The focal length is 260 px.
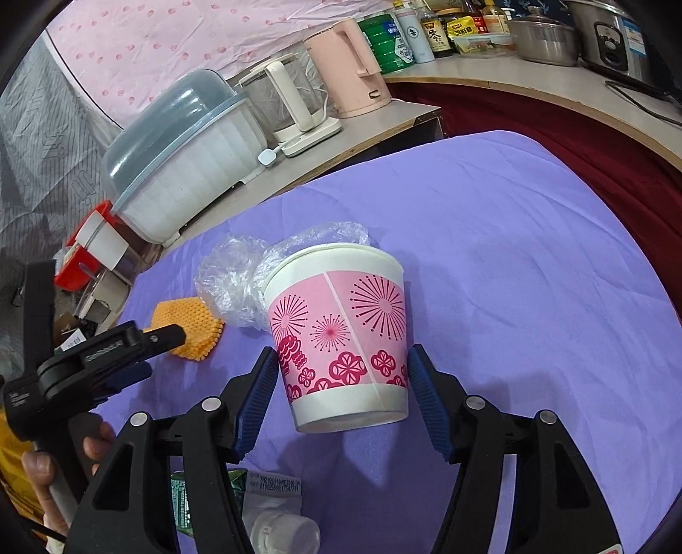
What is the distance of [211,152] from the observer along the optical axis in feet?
1.444

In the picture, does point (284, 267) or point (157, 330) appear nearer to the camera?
point (284, 267)

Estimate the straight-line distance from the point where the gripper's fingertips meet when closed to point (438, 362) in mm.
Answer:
50

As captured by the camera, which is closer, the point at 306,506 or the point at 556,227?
the point at 306,506

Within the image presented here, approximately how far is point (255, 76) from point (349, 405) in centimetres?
60.5

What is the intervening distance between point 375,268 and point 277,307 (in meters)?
0.050

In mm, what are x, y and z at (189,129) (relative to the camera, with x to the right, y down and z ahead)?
(-299, -308, 385)

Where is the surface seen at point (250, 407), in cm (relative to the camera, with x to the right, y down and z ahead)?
(-3.2, 4.2, 8.0)

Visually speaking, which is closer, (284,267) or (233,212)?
(284,267)

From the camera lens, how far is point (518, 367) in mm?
109

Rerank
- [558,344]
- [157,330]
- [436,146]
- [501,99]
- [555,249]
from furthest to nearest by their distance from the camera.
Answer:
[501,99] → [436,146] → [157,330] → [555,249] → [558,344]

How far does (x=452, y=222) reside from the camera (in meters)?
0.183

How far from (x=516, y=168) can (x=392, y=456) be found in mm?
253

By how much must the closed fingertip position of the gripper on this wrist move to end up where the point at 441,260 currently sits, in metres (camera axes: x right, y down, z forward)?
(0.065, -0.054, 0.039)

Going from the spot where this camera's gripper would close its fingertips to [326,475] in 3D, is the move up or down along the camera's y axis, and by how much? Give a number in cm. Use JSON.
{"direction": "down", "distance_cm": 6.3}

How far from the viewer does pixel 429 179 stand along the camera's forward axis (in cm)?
22.6

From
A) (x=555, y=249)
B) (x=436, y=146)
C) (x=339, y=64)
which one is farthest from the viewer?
(x=339, y=64)

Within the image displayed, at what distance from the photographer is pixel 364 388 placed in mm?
95

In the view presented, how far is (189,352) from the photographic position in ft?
0.641

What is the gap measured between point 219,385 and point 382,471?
0.445ft

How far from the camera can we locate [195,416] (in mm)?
66

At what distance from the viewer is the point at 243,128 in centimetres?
44.6

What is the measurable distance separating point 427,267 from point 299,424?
12.4 centimetres

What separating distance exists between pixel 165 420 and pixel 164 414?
171 mm

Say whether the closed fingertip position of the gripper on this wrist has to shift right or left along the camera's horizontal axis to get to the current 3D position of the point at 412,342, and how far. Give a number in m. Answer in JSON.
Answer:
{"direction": "right", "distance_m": 0.038}

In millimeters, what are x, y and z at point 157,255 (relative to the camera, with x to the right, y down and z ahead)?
(-461, -78, 540)

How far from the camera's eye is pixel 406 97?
552 millimetres
